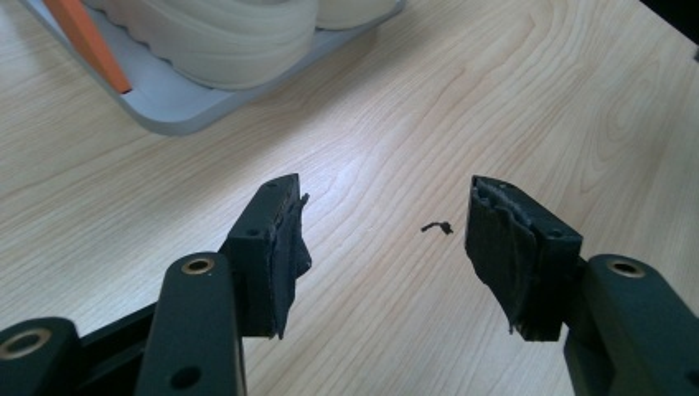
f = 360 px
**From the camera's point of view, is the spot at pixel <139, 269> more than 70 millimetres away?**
yes

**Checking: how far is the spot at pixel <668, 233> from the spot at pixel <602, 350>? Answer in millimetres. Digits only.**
287

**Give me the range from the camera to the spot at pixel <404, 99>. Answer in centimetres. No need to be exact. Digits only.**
25

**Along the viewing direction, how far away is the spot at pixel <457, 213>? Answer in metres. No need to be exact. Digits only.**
0.22

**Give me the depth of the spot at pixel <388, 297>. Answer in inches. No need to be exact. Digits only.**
7

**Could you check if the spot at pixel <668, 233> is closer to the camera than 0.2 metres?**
no

